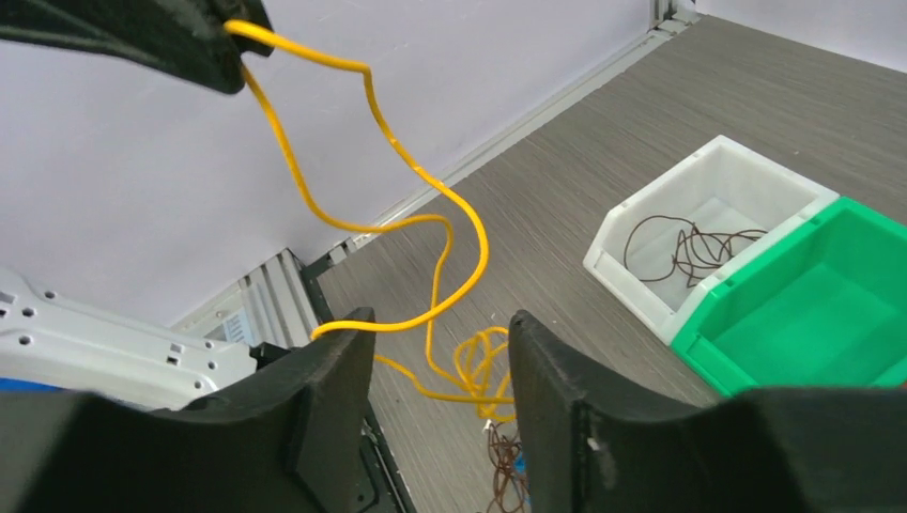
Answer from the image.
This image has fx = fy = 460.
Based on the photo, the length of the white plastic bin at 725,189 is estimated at 0.185 meters.
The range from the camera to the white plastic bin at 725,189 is 0.484 meters.
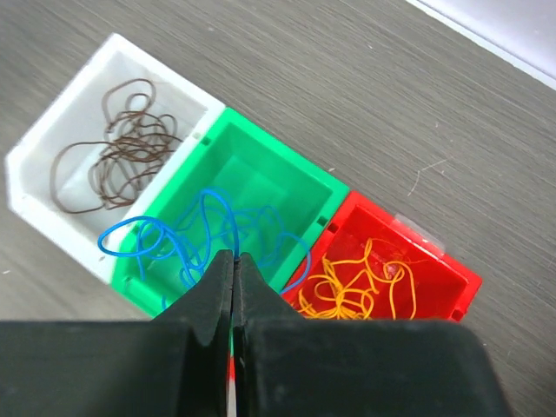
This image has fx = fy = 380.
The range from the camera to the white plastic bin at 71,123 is 0.326 meters.
